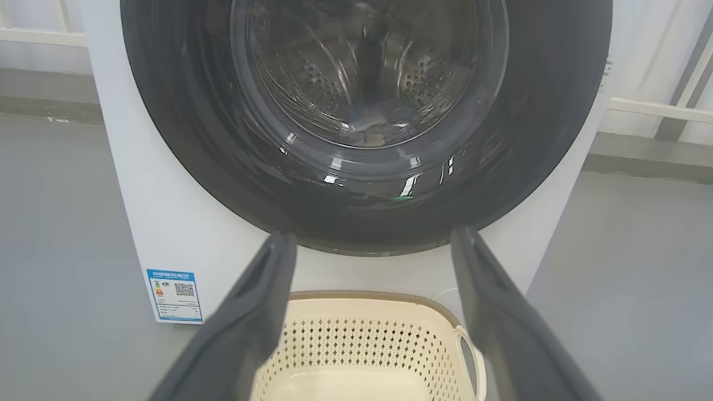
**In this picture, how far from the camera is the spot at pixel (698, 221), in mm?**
It's 1089 mm away.

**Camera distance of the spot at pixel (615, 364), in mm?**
That's 650 mm.

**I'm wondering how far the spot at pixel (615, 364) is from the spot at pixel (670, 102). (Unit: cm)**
Approximately 119.6 cm.

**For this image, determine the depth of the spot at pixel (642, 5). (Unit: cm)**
Approximately 38.0 cm.

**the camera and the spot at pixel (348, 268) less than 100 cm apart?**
Yes.

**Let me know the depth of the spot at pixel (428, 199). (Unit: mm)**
That's 472 mm.

